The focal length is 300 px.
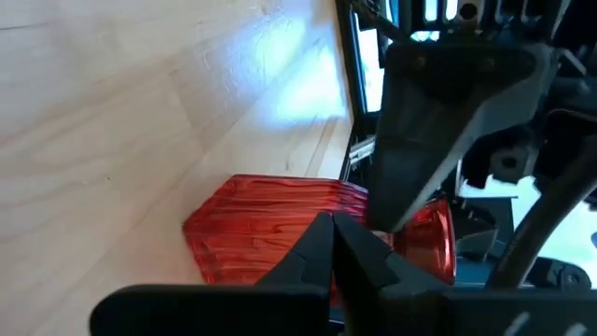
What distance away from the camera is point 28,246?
2.50 inches

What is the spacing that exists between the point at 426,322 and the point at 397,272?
0.90 inches

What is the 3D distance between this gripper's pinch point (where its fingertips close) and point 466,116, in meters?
0.065

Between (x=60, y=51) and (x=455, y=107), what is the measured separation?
0.124 m

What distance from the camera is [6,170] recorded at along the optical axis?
2.37 inches

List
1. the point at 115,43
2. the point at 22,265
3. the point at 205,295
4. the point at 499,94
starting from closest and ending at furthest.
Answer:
1. the point at 205,295
2. the point at 22,265
3. the point at 115,43
4. the point at 499,94

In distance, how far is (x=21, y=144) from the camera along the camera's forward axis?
2.47 inches

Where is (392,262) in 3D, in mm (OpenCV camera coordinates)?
(20, 21, 68)

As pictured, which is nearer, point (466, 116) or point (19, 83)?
point (19, 83)

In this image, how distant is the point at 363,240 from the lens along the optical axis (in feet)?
0.264

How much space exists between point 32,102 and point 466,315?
0.293ft

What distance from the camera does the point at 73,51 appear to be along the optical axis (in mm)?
73

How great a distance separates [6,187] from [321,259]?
0.067 metres

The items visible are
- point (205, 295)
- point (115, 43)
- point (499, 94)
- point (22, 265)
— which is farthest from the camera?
point (499, 94)

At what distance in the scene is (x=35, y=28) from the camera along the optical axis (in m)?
0.066

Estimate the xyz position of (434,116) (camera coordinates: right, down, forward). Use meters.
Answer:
(0.052, -0.021, 0.118)

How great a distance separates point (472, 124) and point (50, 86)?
12.8 centimetres

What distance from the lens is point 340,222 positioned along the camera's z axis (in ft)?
0.307

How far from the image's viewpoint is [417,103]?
0.121 m

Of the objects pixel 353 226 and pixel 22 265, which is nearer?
pixel 22 265

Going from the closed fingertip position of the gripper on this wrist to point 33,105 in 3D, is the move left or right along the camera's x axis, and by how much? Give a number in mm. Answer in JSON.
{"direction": "left", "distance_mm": 68}

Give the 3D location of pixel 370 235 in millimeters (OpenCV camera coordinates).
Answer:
(19, 18, 83)

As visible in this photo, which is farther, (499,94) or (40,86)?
(499,94)

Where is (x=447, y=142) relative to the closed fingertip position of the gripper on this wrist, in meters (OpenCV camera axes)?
(0.045, -0.030, 0.003)

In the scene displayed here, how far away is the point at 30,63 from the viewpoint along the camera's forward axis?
0.213ft

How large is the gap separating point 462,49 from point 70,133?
0.424ft
